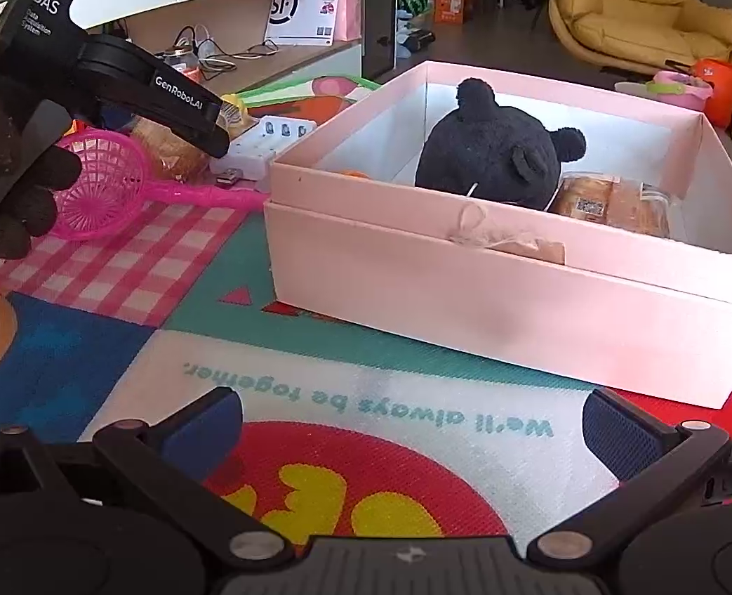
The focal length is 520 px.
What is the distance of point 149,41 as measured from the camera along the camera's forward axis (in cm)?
145.6

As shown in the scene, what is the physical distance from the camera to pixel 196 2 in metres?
1.582

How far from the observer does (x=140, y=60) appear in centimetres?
20.7

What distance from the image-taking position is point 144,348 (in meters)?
0.217

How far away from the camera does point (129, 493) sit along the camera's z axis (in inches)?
2.90

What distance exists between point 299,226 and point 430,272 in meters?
0.055

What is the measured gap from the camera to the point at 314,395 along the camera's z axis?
19.6 centimetres

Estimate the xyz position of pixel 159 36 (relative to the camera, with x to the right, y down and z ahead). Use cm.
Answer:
(-70.4, -84.6, 149.0)

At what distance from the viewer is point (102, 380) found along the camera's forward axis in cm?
20.1

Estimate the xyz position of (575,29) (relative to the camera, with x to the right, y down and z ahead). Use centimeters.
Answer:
(72.8, -94.4, 156.5)

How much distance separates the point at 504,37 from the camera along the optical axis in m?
3.347

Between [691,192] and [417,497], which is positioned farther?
[691,192]

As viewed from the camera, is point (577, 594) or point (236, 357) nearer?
point (577, 594)

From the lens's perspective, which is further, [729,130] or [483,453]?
[729,130]

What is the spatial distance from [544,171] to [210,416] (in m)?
0.178

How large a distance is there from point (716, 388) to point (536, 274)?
0.292ft

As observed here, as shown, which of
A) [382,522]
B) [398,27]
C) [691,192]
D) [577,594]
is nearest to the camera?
[577,594]

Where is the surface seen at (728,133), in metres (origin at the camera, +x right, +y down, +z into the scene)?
(0.694, -0.311, 0.796)

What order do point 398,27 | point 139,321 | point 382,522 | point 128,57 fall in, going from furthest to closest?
point 398,27
point 139,321
point 128,57
point 382,522

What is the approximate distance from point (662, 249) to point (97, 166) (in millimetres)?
320

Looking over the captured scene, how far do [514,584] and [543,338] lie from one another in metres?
0.149

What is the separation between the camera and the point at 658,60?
1459 mm

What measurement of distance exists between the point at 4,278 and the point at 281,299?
17.7 centimetres
